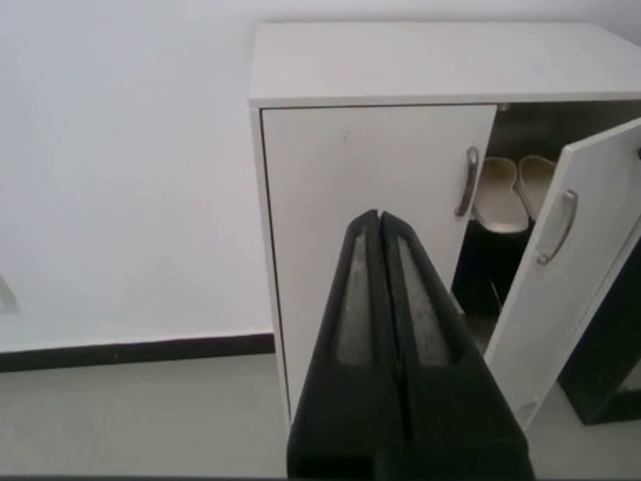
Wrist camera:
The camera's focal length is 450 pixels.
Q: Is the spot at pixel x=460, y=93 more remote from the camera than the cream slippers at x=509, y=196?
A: Nope
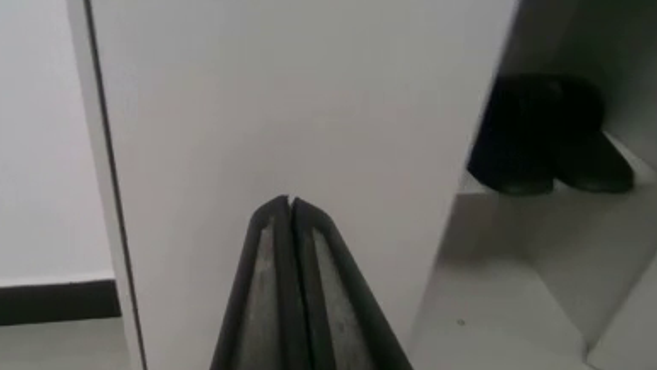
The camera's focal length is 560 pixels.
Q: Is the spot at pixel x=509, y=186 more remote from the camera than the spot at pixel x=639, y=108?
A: Nope
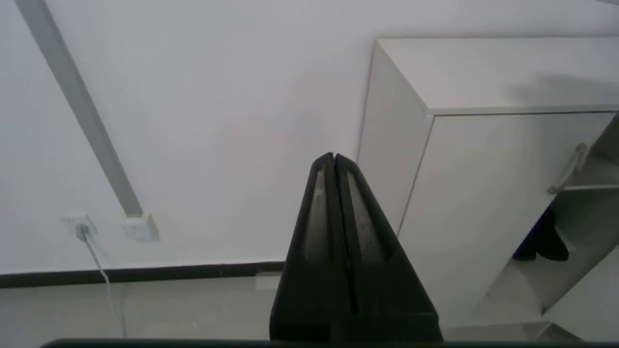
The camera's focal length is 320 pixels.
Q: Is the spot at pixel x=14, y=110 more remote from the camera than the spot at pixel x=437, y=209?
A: Yep
